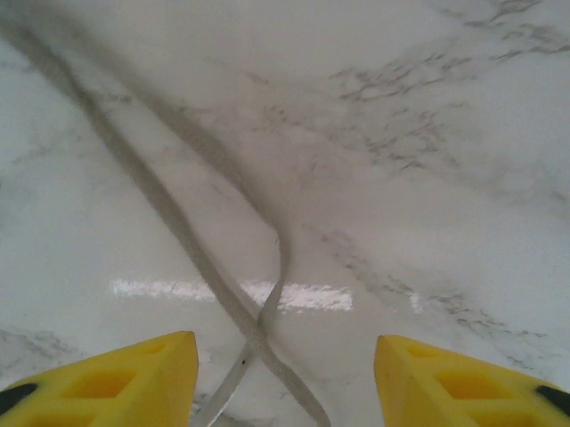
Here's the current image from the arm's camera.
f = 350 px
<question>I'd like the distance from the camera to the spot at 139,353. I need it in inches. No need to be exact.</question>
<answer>~3 inches</answer>
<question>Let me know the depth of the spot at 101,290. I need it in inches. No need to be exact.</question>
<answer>~6 inches</answer>
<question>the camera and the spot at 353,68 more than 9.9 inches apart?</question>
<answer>No</answer>
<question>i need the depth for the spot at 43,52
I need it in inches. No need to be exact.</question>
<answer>~5 inches</answer>
